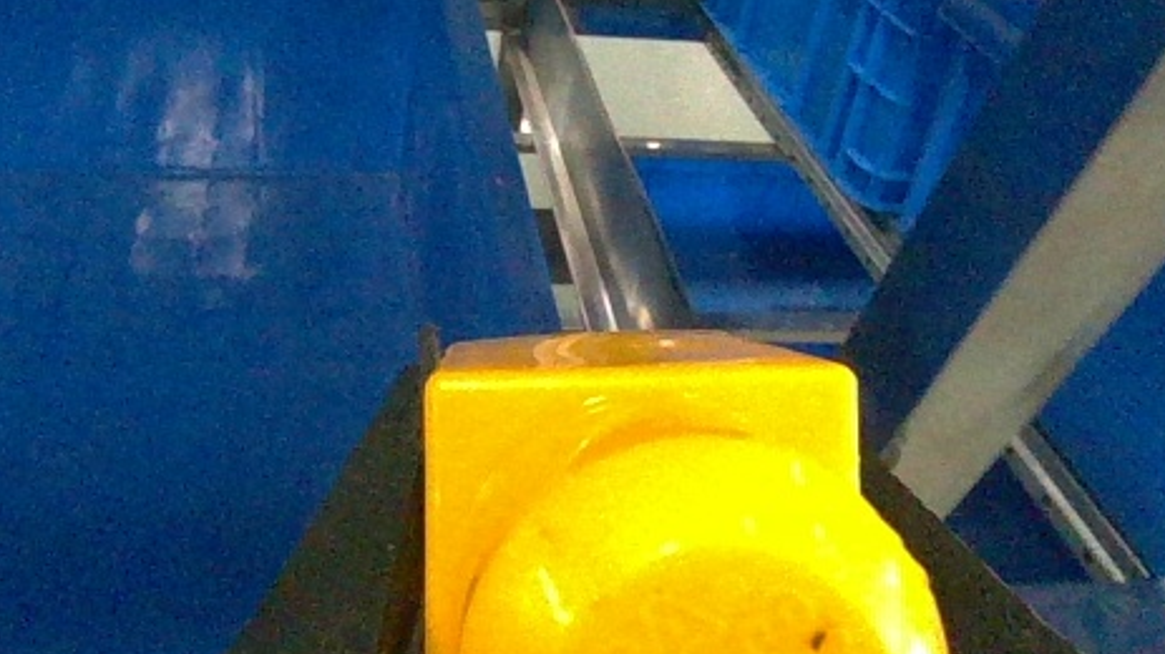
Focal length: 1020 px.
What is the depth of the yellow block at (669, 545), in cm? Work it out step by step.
Actual size ≈ 3.1 cm
Opposite edges: (426, 545), (904, 545)
Size in pixels = 904 - 426 = 478 px
Depth = focal length × actual size / size in pixels = 1020 × 3.1 / 478 = 6.6 cm
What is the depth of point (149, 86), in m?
0.60
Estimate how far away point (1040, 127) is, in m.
0.23
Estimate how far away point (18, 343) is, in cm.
51.4
